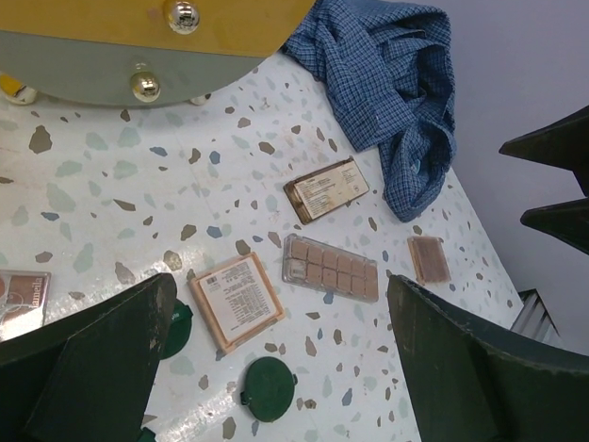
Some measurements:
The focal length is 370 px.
### What's the distance from my viewpoint to the surface at (397, 180)? Use a full sentence.
The picture puts the surface at (397, 180) at a depth of 514 millimetres.

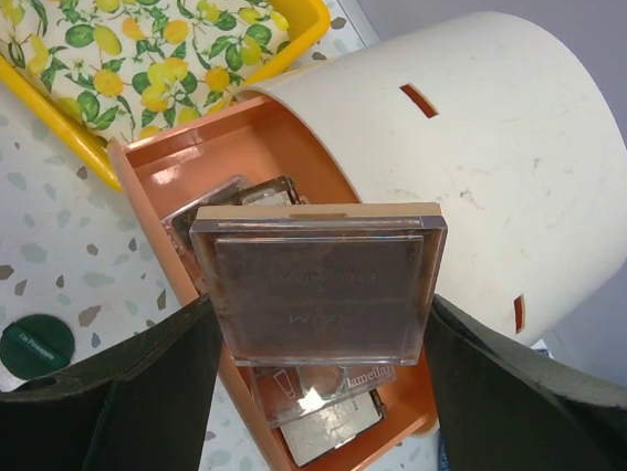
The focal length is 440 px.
### What's the distance from my viewpoint to the surface at (52, 314)? Use a full sentence.
The picture puts the surface at (52, 314) at a depth of 357 millimetres.

